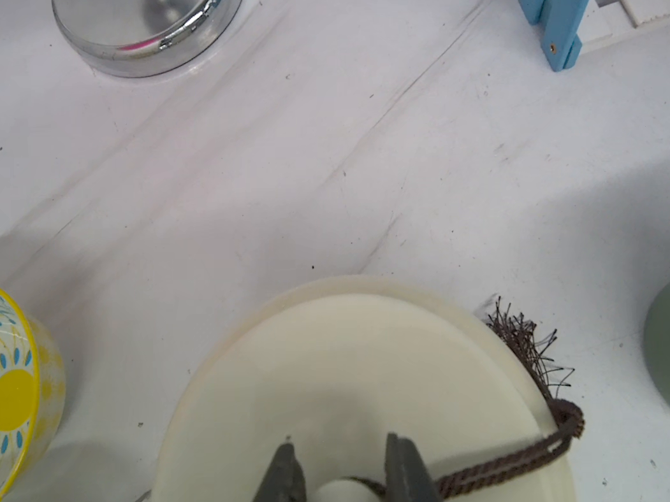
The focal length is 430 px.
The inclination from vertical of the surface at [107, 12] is 88°.
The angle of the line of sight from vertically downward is 14°.
